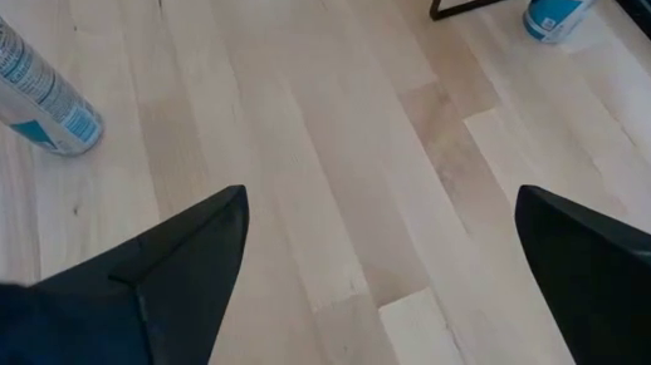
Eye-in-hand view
The lateral move that lines the hand up with the can at <1, 75> is 0.236 metres left.
Along the tool axis, the can at <1, 75> sits beyond the tool tip by 0.165 metres.
